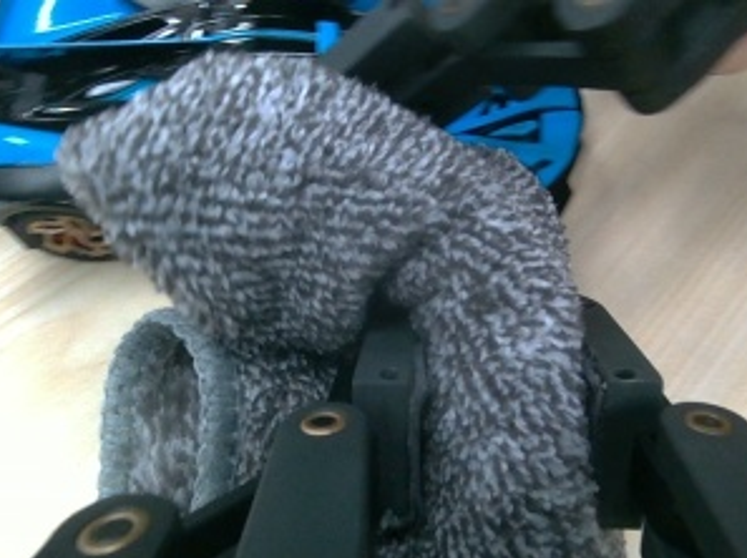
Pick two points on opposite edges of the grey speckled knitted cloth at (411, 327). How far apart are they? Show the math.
Actual size ≈ 7.1 cm
Edge pixels: (111, 365), (580, 307)
Size in pixels = √((580 − 111)² + (365 − 307)²) = 473 px
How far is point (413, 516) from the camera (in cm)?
6.9
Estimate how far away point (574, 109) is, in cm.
13.7
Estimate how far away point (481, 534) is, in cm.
6.3
